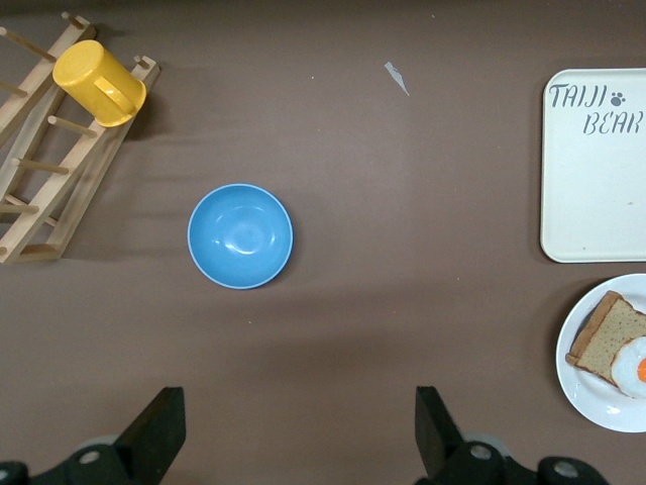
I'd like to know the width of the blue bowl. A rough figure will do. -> Close to 13 centimetres.
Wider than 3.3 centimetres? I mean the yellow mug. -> yes
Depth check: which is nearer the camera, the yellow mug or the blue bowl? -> That's the yellow mug.
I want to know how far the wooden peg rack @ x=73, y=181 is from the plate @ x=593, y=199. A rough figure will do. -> approx 69 centimetres
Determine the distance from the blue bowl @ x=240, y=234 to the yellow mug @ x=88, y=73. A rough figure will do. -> Around 25 centimetres.
